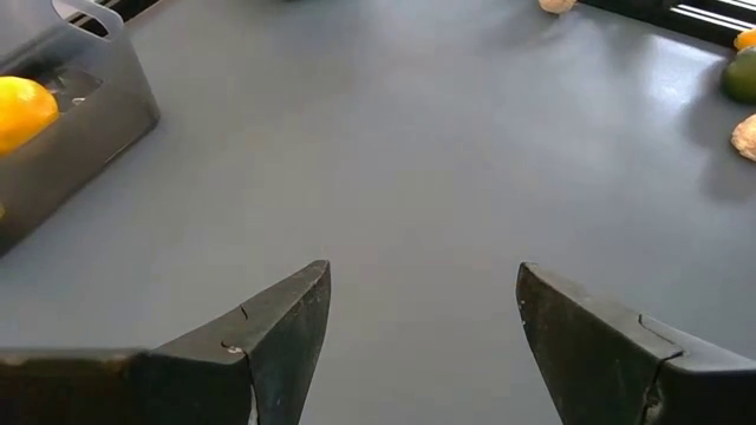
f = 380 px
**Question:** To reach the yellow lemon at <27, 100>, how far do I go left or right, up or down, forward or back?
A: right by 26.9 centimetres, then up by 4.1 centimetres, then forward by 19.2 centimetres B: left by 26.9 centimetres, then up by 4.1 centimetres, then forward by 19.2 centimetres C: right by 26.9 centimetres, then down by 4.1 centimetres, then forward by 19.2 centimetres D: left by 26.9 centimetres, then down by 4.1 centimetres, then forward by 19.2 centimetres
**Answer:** B

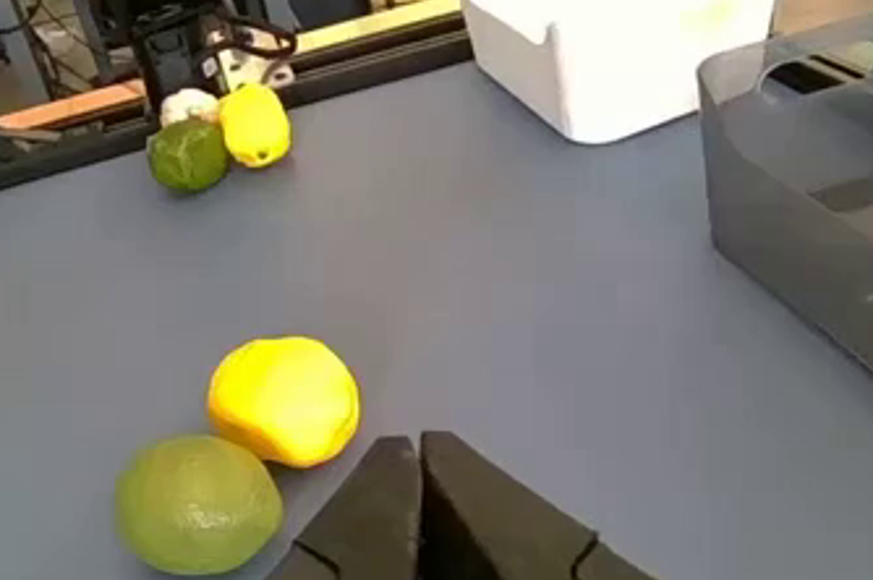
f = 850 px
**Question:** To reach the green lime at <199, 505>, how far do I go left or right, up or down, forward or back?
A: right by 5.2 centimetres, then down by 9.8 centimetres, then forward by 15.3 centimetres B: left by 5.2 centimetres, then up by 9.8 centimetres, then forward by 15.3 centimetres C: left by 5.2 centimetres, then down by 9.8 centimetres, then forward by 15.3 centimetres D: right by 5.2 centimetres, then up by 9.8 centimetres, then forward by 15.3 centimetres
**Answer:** C

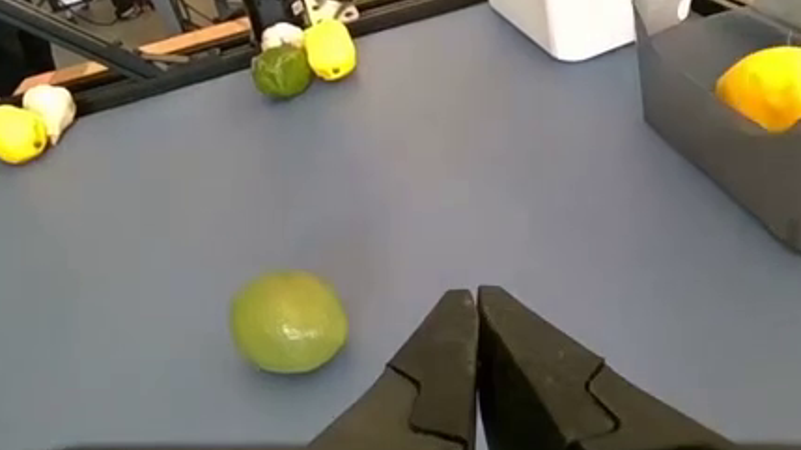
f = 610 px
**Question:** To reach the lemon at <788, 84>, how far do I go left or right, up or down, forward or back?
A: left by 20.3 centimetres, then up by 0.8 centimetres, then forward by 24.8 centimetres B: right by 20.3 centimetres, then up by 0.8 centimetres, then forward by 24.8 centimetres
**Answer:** B

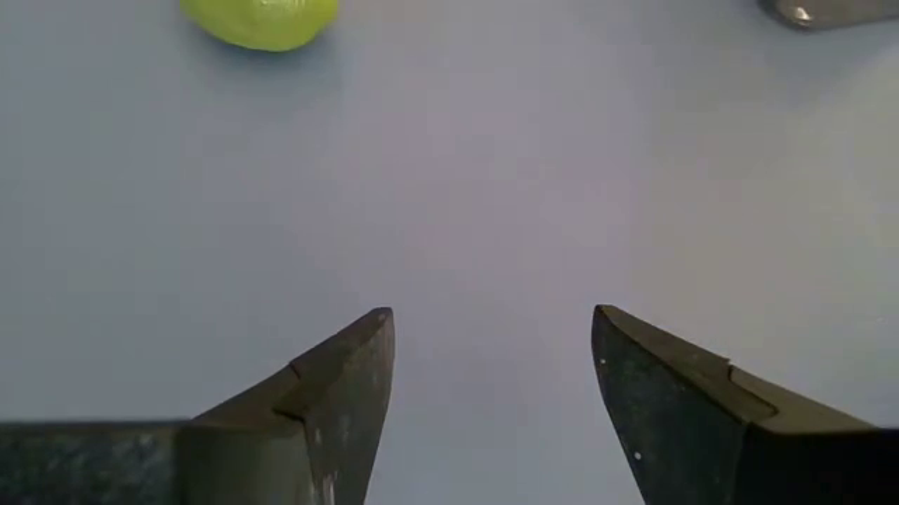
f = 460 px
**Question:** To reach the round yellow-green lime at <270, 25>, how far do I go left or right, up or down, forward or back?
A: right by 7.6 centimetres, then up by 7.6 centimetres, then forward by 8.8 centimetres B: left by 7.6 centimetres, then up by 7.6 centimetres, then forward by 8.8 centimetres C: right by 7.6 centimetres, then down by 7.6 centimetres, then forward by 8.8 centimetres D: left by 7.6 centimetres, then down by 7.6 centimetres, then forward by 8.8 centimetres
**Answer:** B

